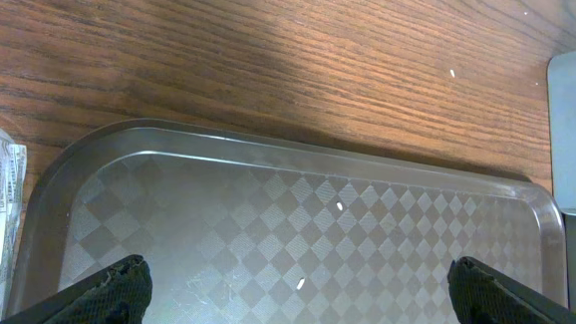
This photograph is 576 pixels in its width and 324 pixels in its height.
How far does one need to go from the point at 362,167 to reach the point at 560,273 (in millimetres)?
242

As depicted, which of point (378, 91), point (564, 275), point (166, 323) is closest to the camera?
point (166, 323)

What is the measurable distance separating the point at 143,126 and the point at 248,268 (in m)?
0.097

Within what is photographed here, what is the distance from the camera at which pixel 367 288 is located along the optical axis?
0.220 meters

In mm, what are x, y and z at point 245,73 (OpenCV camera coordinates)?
(-26, -55, 200)

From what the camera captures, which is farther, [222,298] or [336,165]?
[336,165]

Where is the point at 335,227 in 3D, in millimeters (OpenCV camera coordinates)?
(32, 44, 214)

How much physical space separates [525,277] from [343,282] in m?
0.201

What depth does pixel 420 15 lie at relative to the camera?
266 millimetres

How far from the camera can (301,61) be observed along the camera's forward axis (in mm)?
217

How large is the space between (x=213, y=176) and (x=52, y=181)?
0.244 feet

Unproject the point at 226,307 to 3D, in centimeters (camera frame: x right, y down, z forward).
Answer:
(-3.4, 8.2, 18.2)

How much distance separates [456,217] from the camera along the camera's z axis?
0.260 meters

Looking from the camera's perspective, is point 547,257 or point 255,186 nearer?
point 255,186

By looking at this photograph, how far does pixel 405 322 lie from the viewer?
0.757 feet

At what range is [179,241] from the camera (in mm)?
176

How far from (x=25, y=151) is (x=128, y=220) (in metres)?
0.055

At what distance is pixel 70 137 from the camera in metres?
0.161

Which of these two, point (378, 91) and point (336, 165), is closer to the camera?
point (336, 165)

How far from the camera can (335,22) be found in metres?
0.231

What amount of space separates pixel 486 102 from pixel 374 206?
6.52 inches

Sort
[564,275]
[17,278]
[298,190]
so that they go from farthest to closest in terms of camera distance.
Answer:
[564,275] > [298,190] > [17,278]

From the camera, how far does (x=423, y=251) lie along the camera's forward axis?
0.243 metres
